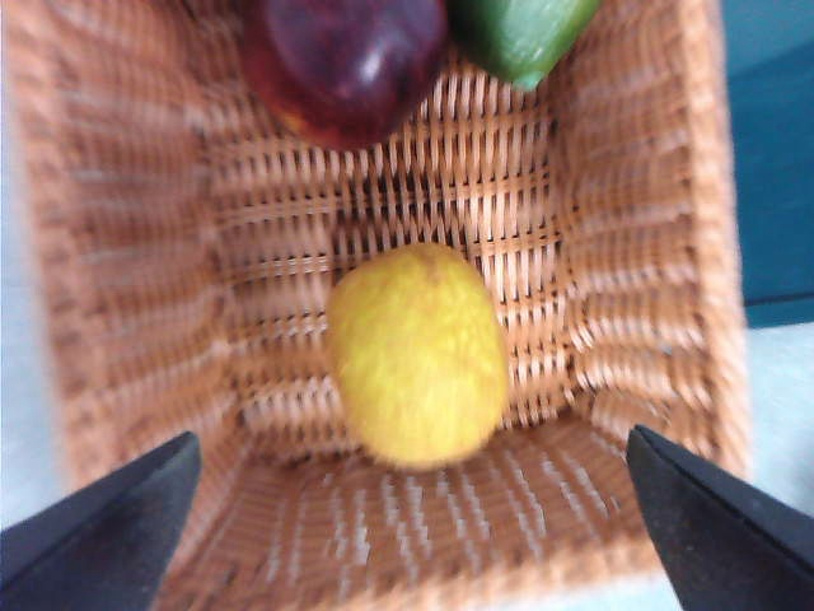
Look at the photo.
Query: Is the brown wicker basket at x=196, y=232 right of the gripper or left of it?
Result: left
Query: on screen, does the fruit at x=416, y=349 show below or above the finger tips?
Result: above
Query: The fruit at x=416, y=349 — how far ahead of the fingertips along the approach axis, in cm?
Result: 5.4
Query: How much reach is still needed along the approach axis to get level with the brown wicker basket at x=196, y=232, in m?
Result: 0.095
